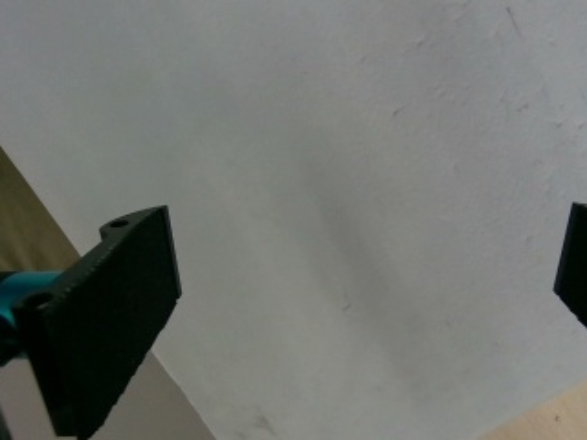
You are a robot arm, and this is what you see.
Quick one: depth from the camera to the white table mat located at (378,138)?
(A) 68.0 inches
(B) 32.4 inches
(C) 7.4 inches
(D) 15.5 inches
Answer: C
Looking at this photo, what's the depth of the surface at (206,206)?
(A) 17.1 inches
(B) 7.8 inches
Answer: B
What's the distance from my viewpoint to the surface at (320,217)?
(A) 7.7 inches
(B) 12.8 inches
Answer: A
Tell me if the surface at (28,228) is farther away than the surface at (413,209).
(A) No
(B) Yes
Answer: B
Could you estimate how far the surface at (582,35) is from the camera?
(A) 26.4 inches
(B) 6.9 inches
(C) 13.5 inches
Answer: B
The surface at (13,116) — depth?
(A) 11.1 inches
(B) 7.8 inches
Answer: B
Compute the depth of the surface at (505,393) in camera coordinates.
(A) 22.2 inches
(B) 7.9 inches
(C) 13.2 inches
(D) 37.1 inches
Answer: B
